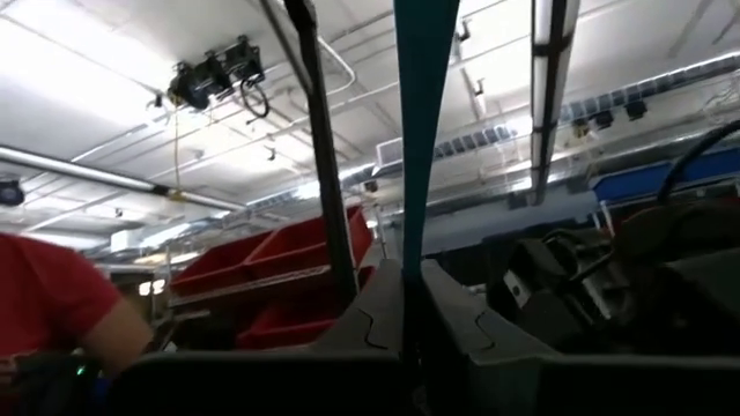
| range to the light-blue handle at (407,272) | 0.1 m. |
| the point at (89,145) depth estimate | 3.6 m. |
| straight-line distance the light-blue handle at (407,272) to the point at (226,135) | 4.2 m. |
